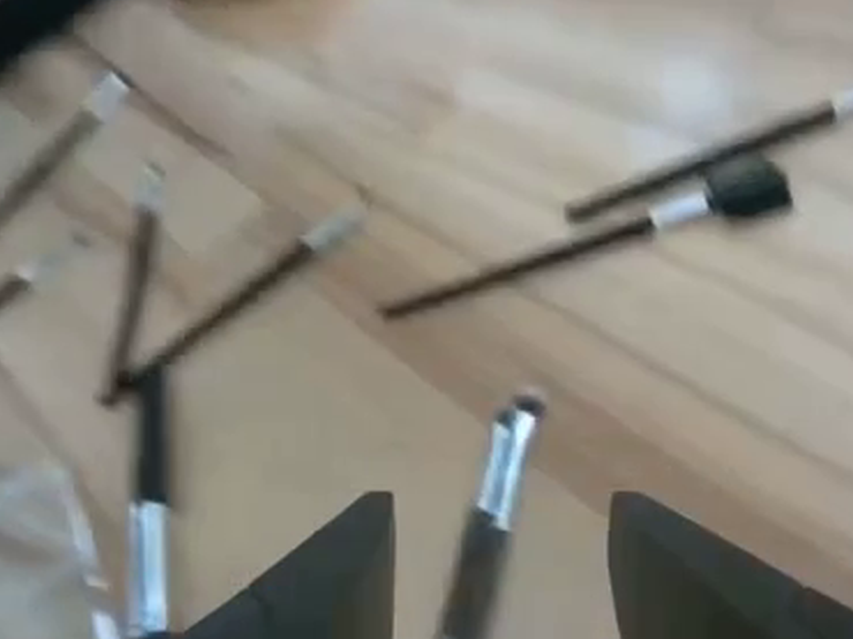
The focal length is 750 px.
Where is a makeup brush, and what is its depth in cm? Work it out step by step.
Pixel: (748, 194)
Endpoints: (381, 311), (783, 177)
Size in the image = √((783 − 381)² + (311 − 177)²) = 424 px
Actual size ≈ 15.2 cm
Depth = focal length × actual size / size in the image = 750 × 15.2 / 424 = 26.9 cm
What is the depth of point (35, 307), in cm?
34.7
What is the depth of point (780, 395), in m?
0.222
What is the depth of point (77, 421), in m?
0.297
